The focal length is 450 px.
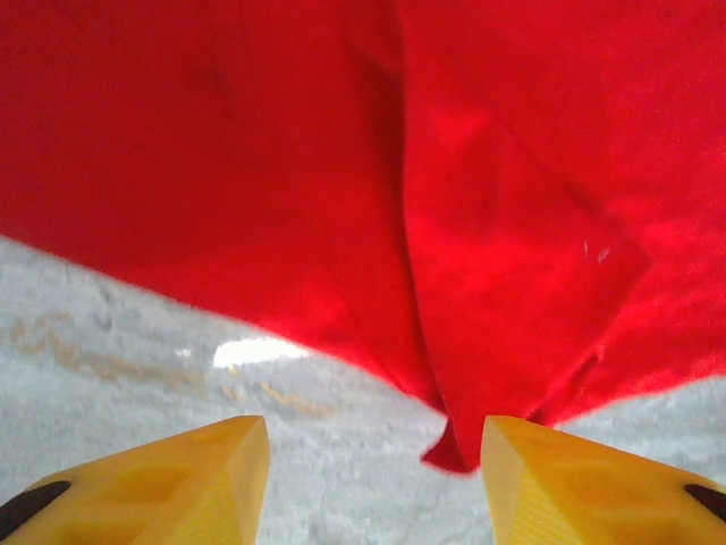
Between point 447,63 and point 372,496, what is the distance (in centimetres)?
17.9

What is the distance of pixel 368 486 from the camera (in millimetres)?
198

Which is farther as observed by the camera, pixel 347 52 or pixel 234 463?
pixel 347 52

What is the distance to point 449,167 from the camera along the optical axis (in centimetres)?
14.8

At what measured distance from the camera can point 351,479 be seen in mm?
195

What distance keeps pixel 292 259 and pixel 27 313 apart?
0.088m

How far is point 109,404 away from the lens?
0.161 m

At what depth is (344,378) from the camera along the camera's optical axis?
6.97 inches

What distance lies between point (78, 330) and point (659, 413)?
0.259 metres

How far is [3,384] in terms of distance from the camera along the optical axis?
15.1cm

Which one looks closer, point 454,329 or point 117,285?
point 117,285

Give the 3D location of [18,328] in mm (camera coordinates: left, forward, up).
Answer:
(116, 146, -18)

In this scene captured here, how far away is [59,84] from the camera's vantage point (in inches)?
4.85

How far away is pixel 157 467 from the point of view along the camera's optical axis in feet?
0.232

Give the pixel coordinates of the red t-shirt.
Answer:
(454, 449)

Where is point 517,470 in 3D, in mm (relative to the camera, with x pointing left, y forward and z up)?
(-24, 72, -32)

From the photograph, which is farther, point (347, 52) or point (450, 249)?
point (450, 249)

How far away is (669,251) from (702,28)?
83 mm
